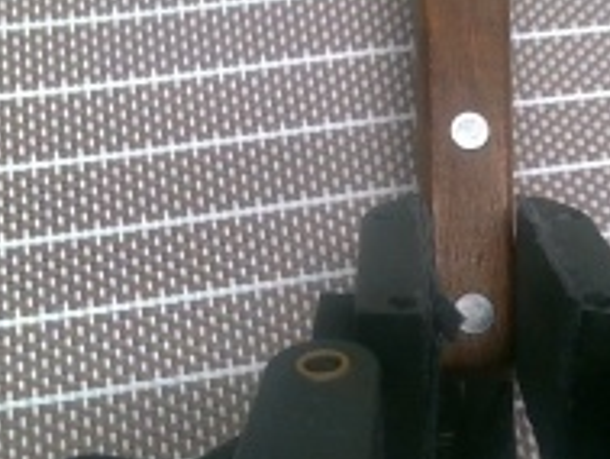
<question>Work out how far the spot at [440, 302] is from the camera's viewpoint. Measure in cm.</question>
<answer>9.2 centimeters</answer>
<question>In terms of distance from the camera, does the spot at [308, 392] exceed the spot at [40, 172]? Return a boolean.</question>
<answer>False</answer>
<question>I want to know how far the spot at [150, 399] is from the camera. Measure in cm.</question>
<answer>11.3 centimeters</answer>
